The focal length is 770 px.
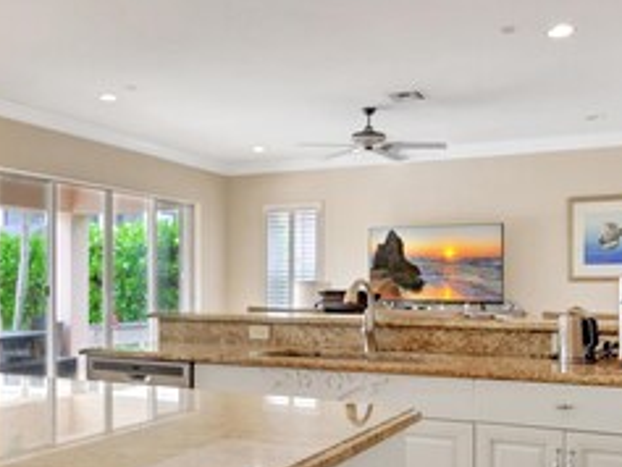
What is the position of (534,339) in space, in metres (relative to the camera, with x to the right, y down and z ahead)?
(0.94, 0.46, 3.29)

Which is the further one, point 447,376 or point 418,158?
point 418,158

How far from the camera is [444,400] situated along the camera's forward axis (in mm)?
2860

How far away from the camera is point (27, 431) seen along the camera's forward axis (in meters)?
1.52

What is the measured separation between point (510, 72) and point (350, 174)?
3707 mm

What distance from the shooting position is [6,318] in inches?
257

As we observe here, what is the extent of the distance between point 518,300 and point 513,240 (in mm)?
651

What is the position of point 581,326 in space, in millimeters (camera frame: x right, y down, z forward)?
(1072, 375, 3093)

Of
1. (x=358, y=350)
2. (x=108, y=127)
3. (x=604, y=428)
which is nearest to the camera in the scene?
(x=604, y=428)

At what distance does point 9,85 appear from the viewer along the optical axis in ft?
19.6

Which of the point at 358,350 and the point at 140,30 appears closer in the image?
the point at 358,350

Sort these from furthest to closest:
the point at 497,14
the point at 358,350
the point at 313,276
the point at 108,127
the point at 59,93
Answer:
the point at 313,276 → the point at 108,127 → the point at 59,93 → the point at 497,14 → the point at 358,350

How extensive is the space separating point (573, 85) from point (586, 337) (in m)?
3.42

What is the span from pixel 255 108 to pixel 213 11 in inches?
93.6

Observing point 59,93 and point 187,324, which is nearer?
point 187,324

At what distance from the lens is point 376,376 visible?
298 centimetres

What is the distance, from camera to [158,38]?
484 cm

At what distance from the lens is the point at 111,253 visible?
7.79 metres

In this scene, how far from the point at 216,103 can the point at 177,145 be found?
213 centimetres

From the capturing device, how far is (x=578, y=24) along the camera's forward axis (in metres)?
4.64

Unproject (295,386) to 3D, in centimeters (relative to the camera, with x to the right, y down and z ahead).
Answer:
(-7, 64, 319)

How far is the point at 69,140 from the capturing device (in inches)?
285

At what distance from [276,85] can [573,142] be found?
144 inches
